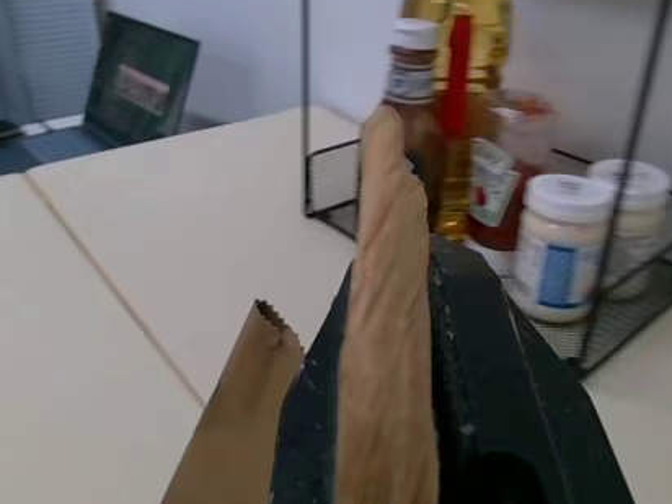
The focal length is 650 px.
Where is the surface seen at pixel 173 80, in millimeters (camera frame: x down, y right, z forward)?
(-289, -273, 1061)

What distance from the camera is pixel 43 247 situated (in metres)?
0.563

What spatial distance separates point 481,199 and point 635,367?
15.9 cm

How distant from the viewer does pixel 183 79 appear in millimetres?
1044

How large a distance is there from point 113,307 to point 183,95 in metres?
0.640

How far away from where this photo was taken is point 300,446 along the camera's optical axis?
6.3cm

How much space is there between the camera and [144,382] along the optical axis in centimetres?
41.9

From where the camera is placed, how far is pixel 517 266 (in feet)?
1.525

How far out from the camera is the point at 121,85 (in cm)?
116.7

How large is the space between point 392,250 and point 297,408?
19 millimetres

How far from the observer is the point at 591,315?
1.348 feet

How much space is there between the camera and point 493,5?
469 mm

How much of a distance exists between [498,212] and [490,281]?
16.66 inches

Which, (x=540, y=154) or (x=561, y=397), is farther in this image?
(x=540, y=154)

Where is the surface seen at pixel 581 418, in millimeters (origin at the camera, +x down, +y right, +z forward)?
(17, 24, 65)

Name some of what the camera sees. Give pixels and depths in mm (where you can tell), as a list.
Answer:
- laptop (137, 87): 1132 mm
- rack (516, 54)

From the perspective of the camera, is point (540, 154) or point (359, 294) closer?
point (359, 294)
